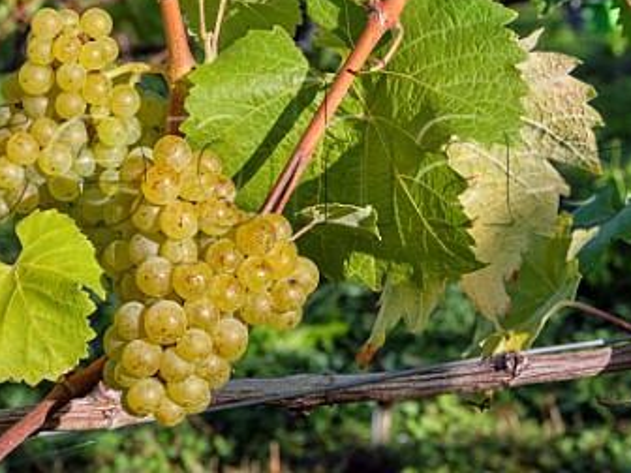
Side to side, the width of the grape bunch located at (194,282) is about 79 millimeters.
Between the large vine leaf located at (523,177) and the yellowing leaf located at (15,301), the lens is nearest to the yellowing leaf.
